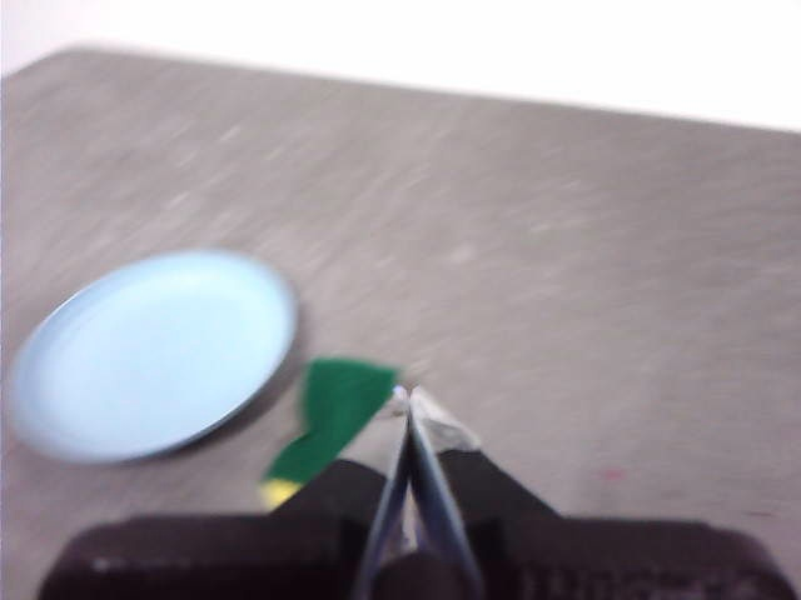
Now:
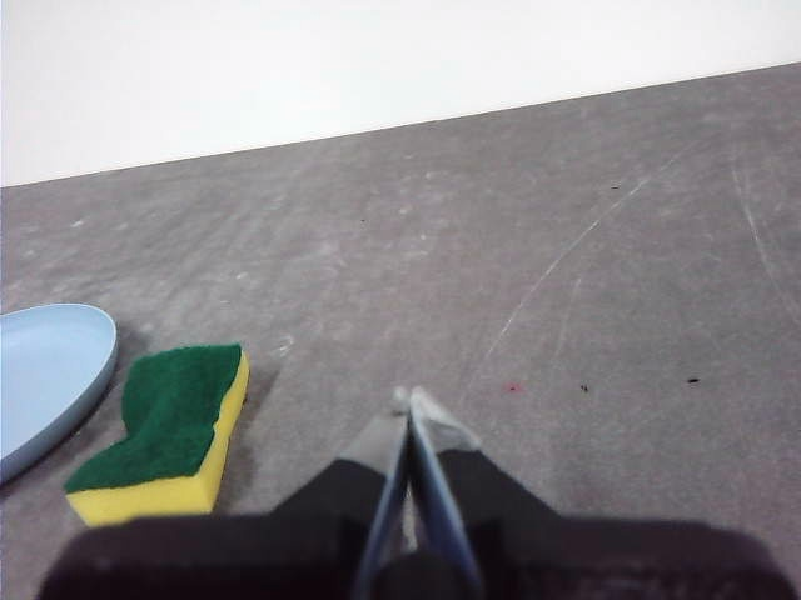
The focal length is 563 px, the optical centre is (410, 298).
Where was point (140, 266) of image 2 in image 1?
[294, 216]
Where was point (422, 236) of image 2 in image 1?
[557, 269]
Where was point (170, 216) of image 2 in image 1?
[318, 157]
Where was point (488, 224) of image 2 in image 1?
[622, 275]
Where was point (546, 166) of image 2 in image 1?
[689, 216]
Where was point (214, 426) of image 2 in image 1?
hidden
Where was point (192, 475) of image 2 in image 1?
hidden
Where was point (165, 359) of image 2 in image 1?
[341, 366]
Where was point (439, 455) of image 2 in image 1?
on the gripper
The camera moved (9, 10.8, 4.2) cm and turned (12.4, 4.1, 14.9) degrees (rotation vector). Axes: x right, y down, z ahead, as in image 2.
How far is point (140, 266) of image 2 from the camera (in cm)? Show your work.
Match in image 1: (294, 216)
Lens distortion: small
With the camera's turn undone = (294, 216) rotated by (-12.4, -4.1, -14.9) degrees = (250, 375)
Parallax in x = 250 - 140 = 110 px
Pixels from centre = 250 - 410 = -160 px
Depth = (focal length × move right - pixels from centre × move ahead) / parallax = (563 × 9 - (-160) × 4.2) / 110 = (5067 - (-672)) / 110 = 5739 / 110 = 52.2 cm
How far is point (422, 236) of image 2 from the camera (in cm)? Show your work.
Match in image 1: (557, 269)
Lens distortion: small
With the camera's turn undone = (557, 269) rotated by (-12.4, -4.1, -14.9) degrees = (519, 358)
Parallax in y = 358 - 236 = 122 px
Pixels from centre = 358 - 298 = 60 px
Depth = (focal length × move down - pixels from centre × move ahead) / parallax = (563 × 10.8 - 60 × 4.2) / 122 = (6080.4 - 252) / 122 = 5828.4 / 122 = 47.8 cm
